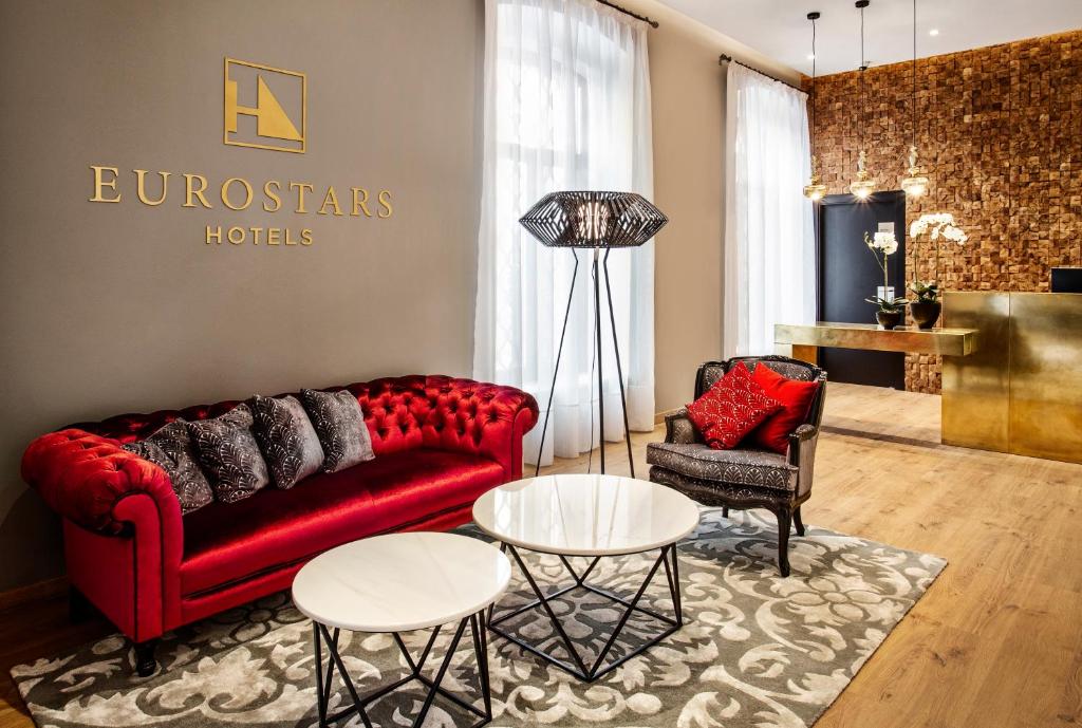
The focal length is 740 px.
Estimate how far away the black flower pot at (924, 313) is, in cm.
577.3
